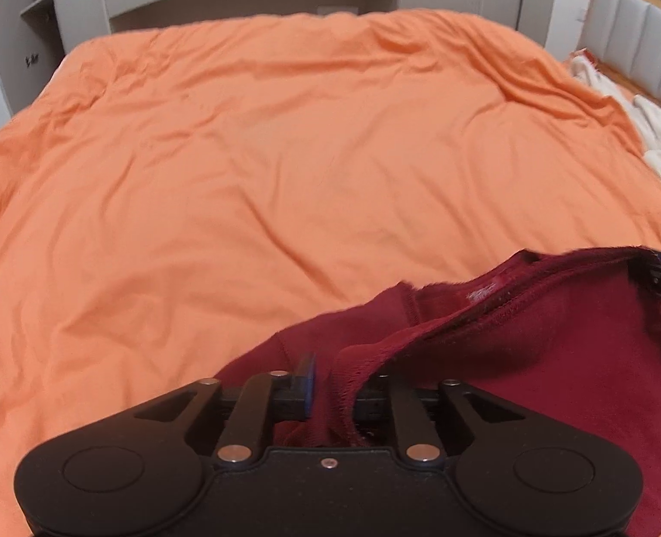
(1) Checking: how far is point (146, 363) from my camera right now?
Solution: 0.204 meters
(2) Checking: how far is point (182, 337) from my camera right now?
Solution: 0.219 meters
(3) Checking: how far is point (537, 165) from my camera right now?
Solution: 0.386 meters
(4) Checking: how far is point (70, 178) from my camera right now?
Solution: 0.338 meters
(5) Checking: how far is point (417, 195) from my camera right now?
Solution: 0.322 meters
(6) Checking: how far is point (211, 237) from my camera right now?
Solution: 0.275 meters
